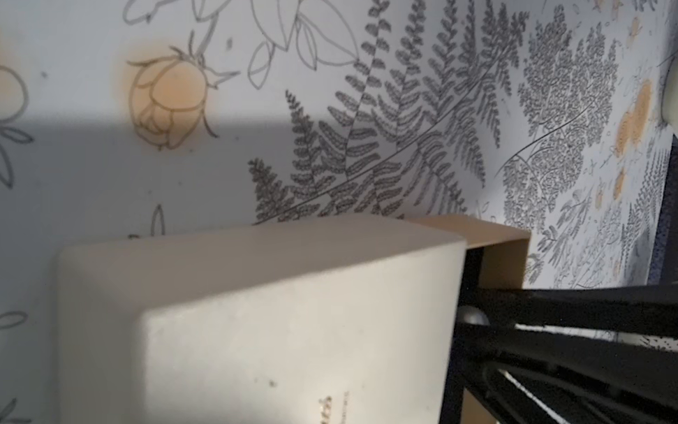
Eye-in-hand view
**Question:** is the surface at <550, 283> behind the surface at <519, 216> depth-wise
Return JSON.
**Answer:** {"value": true}

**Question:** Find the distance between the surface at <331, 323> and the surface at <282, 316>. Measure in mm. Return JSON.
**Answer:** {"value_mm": 13}

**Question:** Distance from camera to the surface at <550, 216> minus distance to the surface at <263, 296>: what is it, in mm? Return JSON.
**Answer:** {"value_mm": 205}

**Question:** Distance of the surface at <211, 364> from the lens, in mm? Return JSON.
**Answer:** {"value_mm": 72}

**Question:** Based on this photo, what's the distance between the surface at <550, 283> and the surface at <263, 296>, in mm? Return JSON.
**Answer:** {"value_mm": 270}

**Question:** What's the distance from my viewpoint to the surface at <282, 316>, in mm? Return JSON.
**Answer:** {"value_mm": 81}

